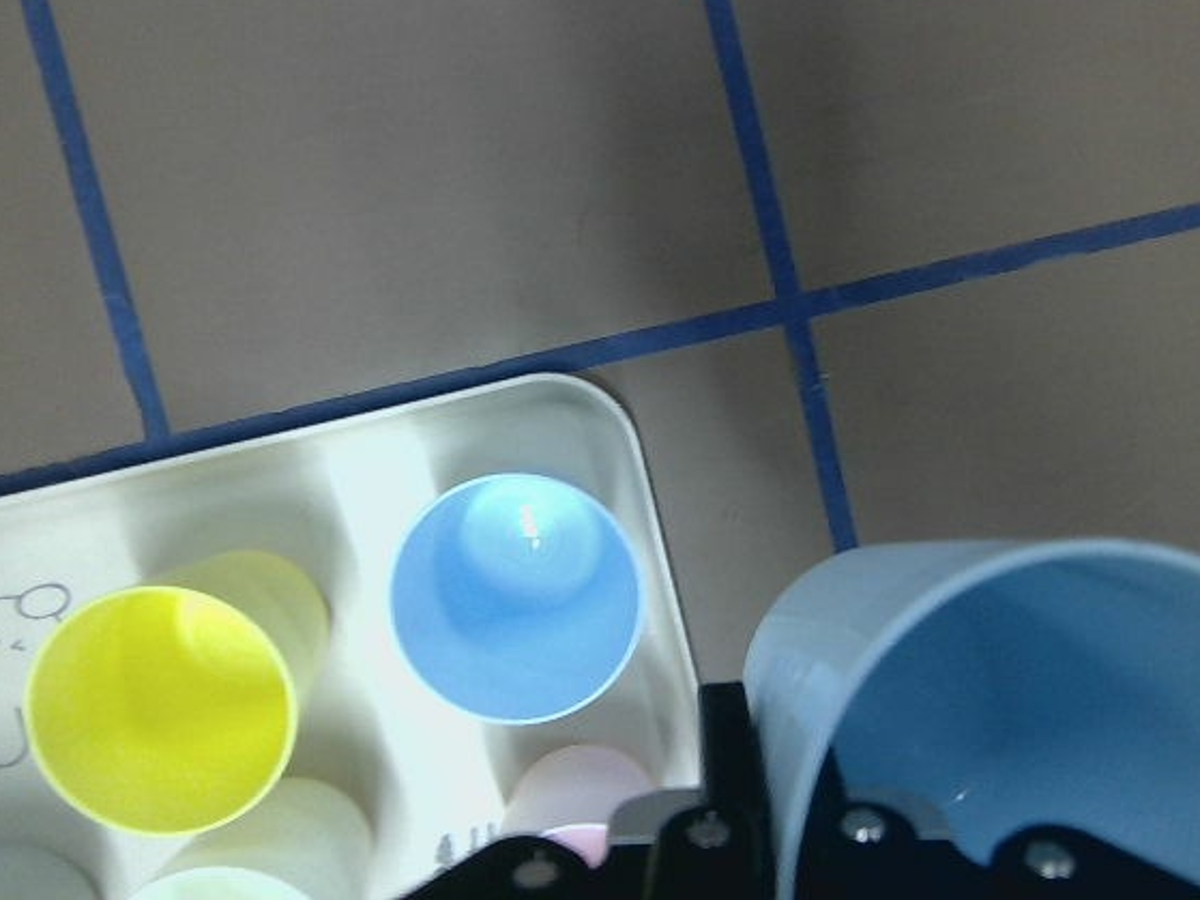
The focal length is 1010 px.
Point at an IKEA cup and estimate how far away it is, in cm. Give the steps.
Pixel: (166, 694)
Edge pixels: (145, 585), (230, 819)
Apparent span = sqrt((230 - 145)^2 + (819 - 585)^2) = 249 px
Real span ≈ 8.3 cm
Depth = focal length * real span / apparent span = 1010 * 8.3 / 249 = 33.7 cm
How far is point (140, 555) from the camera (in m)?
0.362
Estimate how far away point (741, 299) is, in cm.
37.6
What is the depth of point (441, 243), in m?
0.363
